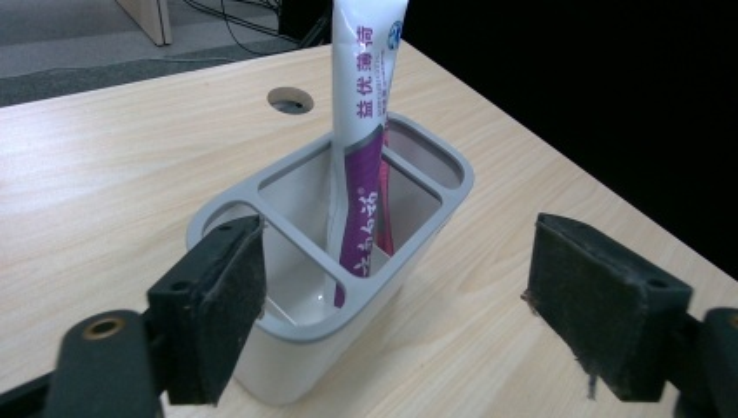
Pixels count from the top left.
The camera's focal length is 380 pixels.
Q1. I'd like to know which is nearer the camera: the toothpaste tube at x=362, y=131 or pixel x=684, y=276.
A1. The toothpaste tube at x=362, y=131

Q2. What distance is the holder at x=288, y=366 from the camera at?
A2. 6.0 inches

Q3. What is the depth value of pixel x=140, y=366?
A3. 2.1 inches

